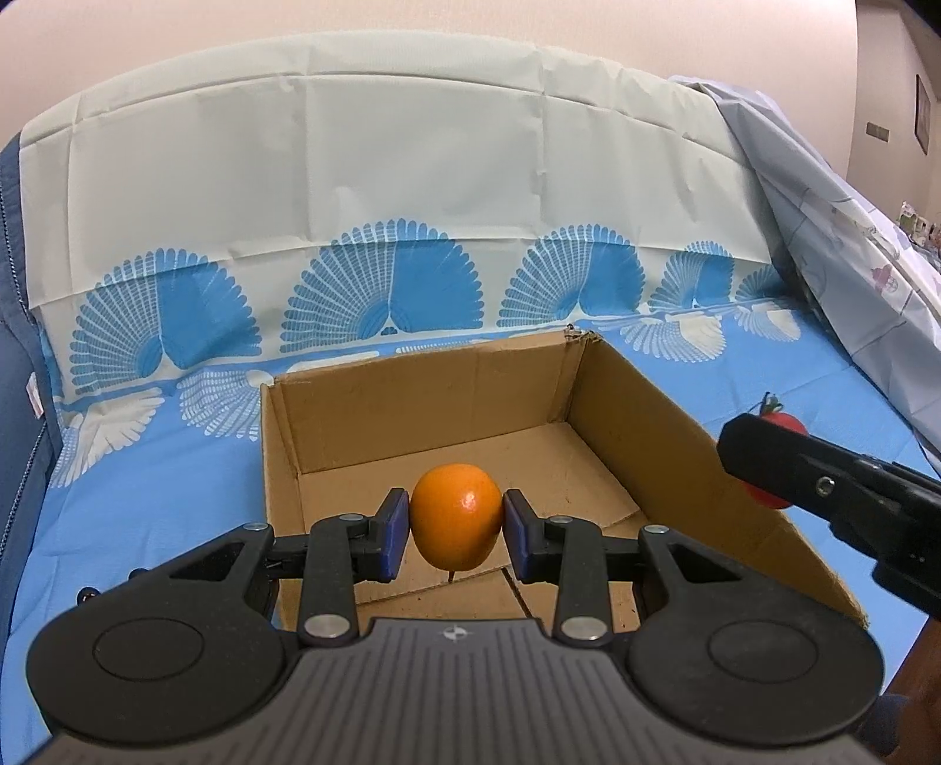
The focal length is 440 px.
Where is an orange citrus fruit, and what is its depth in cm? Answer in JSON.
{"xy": [456, 508], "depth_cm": 13.6}
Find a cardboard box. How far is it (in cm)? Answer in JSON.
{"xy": [557, 415], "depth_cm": 42.9}
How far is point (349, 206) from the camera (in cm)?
47.7
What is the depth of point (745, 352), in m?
0.627
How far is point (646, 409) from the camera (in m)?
0.329
